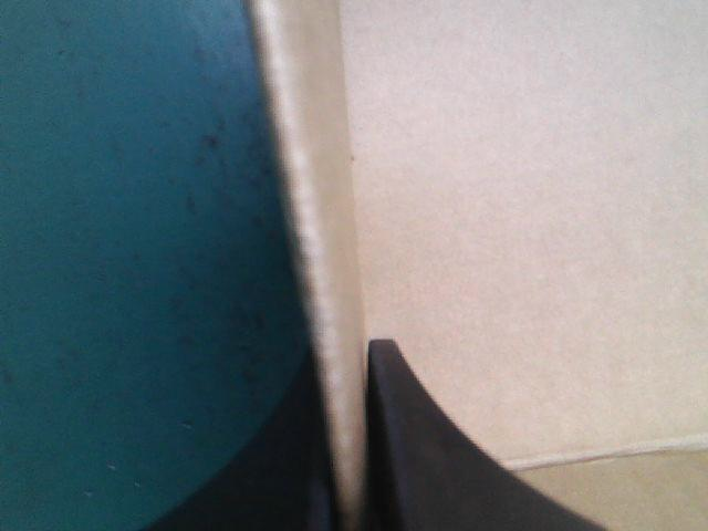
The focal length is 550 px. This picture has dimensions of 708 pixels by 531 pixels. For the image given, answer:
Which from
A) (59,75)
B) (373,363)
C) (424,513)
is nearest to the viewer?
(424,513)

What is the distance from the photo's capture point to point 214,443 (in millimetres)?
175

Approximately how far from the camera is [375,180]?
0.15 meters

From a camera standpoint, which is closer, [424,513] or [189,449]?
[424,513]

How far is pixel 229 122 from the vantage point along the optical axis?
14.7cm

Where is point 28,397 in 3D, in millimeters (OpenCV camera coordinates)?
(-97, 48, 167)

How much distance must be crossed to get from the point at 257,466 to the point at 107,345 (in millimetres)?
109

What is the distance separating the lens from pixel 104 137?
0.15 m

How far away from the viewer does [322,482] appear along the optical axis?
0.223ft

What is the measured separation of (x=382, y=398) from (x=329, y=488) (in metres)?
0.02

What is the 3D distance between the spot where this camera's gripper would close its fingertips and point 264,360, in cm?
5.5

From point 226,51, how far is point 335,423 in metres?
0.10

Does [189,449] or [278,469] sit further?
[189,449]

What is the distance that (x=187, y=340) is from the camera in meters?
0.17

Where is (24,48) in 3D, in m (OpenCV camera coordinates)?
(-0.082, -0.048, 0.140)

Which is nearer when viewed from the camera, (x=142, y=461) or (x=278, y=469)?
(x=278, y=469)

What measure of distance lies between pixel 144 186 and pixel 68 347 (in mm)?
55

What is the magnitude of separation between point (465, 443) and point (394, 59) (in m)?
0.10

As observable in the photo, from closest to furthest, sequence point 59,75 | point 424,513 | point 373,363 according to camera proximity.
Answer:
point 424,513 < point 373,363 < point 59,75

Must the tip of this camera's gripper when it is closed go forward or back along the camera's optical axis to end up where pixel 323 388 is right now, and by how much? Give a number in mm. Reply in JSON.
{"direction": "back", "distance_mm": 27}

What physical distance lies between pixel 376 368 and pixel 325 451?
0.03m

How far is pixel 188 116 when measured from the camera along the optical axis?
0.15 m

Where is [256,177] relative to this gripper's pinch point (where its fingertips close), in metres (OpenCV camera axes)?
(-0.028, -0.048, 0.032)

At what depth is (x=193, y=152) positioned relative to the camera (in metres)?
0.15

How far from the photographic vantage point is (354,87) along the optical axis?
144mm

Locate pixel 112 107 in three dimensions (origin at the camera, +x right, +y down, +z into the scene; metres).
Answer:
(-0.062, -0.034, 0.145)

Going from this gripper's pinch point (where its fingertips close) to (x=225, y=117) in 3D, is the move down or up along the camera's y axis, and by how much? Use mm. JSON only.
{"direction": "up", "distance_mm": 64}
